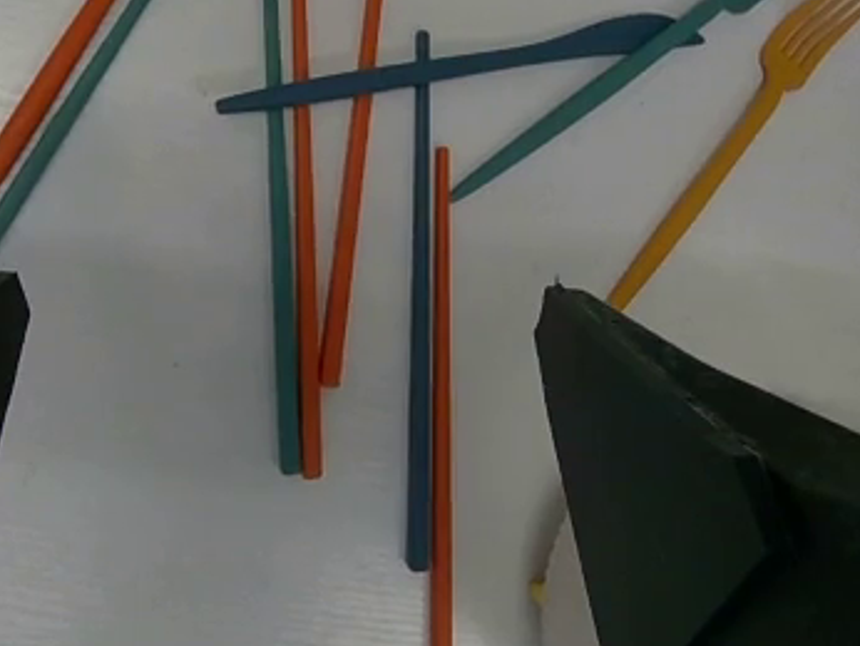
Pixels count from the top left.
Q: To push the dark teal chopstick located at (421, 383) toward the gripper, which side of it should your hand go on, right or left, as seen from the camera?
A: Right.
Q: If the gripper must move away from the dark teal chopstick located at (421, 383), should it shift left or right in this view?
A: Left.
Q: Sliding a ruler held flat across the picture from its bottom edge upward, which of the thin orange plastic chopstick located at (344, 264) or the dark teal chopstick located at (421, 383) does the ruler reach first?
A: The dark teal chopstick.
